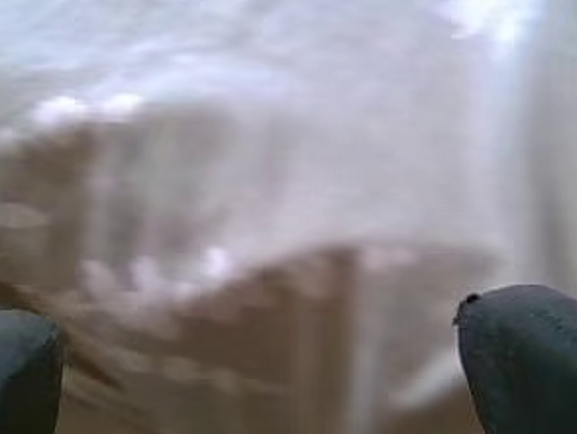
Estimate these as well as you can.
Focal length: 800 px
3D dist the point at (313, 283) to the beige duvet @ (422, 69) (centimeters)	7
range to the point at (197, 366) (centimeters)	22
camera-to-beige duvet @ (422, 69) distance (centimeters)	22
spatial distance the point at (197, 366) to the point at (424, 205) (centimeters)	8
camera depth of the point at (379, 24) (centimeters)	24
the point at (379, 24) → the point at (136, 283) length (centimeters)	10
